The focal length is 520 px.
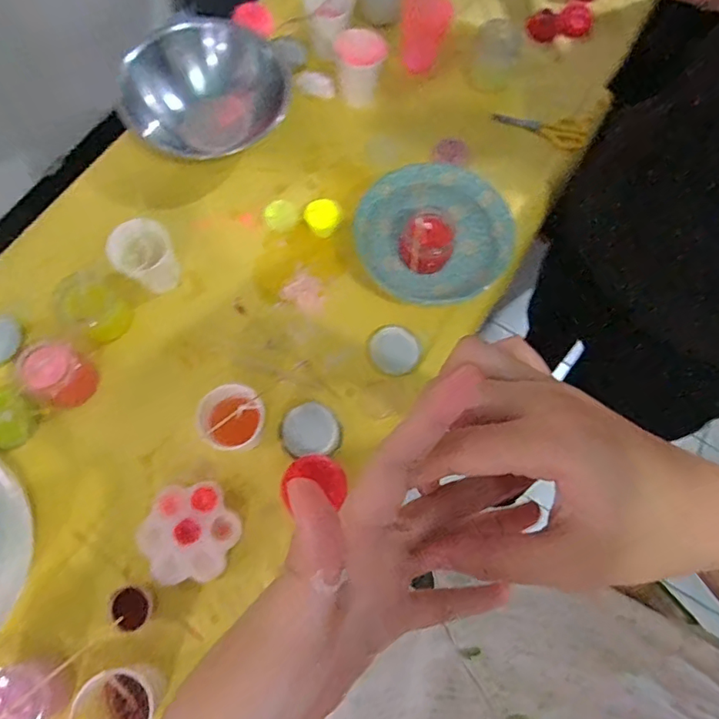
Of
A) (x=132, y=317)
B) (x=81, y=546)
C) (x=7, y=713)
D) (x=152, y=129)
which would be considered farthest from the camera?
(x=152, y=129)

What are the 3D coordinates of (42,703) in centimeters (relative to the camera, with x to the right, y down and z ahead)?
(-31.8, 34.6, 52.0)

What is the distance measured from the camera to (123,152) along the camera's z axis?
29.67 inches

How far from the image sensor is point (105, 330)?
658mm

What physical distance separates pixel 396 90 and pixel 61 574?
91.6 cm

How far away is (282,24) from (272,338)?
0.596m

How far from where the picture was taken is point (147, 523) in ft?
2.030

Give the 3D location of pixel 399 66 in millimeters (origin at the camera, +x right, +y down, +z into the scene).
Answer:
(72, -522, 923)

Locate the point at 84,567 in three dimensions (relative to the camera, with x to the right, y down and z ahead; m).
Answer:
(-0.327, 0.247, 0.615)

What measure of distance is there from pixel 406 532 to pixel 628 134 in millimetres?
727

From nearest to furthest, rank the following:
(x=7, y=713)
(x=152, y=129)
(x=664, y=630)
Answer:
(x=664, y=630), (x=7, y=713), (x=152, y=129)

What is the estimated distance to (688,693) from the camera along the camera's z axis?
227 mm

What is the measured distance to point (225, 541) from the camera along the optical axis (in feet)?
2.009

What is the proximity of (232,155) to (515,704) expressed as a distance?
792 millimetres

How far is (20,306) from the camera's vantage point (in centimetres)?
71.3

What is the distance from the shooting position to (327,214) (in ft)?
2.540

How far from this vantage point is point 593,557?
187 mm

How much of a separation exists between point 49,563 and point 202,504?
0.628ft

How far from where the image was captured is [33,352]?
2.034ft

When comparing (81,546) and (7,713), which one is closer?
(7,713)

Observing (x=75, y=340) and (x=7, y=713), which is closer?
(x=7, y=713)

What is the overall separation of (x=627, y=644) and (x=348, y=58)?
0.831 meters

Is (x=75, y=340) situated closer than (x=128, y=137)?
Yes
